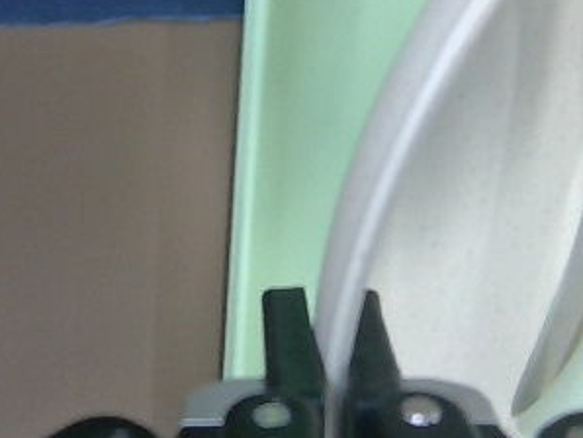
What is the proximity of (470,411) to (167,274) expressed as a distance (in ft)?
0.379

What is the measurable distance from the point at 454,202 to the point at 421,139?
0.155 feet

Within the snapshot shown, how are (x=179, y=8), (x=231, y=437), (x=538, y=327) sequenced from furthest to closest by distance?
(x=538, y=327) → (x=179, y=8) → (x=231, y=437)

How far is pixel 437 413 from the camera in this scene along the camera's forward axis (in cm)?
11.7

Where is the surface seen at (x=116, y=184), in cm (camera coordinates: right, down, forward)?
(-3.9, -0.8, 20.4)

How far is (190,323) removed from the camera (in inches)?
9.01

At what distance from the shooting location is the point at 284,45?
19.8 centimetres

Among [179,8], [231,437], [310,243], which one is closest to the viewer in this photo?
[231,437]

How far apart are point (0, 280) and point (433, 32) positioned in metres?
0.106

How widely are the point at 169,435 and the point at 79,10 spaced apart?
11.3 centimetres

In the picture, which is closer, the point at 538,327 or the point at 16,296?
the point at 16,296

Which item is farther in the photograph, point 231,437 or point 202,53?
point 202,53

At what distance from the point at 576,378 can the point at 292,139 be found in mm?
110

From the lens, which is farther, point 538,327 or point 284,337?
point 538,327

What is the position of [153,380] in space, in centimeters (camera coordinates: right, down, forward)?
(-3.4, 4.0, 23.1)

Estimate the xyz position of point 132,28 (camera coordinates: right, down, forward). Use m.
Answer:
(-0.034, -0.040, 0.190)

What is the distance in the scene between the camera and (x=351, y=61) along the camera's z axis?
204 millimetres

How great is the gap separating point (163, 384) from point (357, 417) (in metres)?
0.112

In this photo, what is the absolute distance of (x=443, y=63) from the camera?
0.178 m

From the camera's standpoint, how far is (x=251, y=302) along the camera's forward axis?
8.75 inches

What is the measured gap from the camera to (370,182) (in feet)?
0.606

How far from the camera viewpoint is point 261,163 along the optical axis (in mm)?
209

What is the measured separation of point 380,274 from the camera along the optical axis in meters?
0.217
